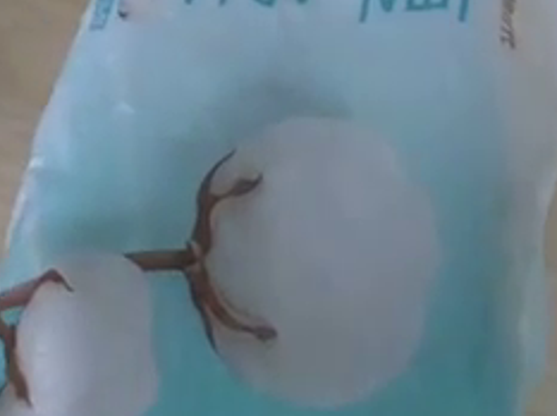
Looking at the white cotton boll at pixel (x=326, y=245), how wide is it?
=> Roughly 1.5in
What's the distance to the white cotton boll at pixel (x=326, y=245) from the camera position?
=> Roughly 5.3in
